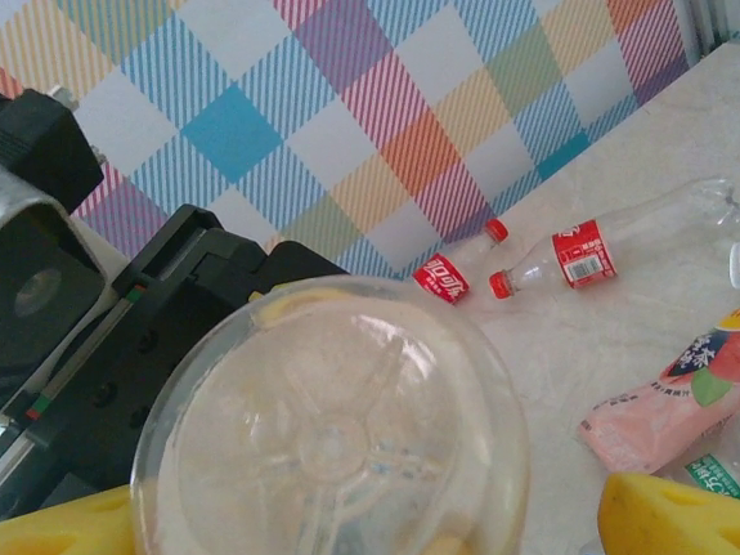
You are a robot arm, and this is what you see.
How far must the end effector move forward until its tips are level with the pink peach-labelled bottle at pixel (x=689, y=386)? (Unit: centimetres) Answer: 23.0
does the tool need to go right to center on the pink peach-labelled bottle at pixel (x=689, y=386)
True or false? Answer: true
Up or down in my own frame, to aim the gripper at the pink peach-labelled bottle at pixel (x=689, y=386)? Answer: down
